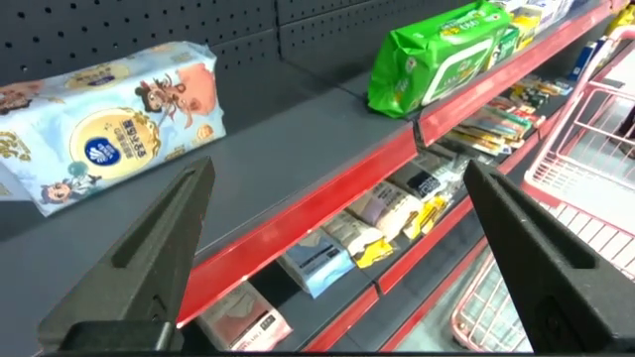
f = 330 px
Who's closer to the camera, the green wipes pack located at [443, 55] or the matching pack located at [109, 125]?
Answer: In the comparison between the green wipes pack located at [443, 55] and the matching pack located at [109, 125], the closer to the camera is the matching pack.
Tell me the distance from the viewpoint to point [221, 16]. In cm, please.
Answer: In this image, the depth of point [221, 16] is roughly 52.0 cm.
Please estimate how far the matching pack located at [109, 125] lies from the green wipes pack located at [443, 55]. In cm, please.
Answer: The distance from the matching pack located at [109, 125] to the green wipes pack located at [443, 55] is 37.2 cm.
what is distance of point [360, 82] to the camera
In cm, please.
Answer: The z-distance from the camera to point [360, 82] is 53.4 cm.
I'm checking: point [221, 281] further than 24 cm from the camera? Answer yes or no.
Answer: Yes.
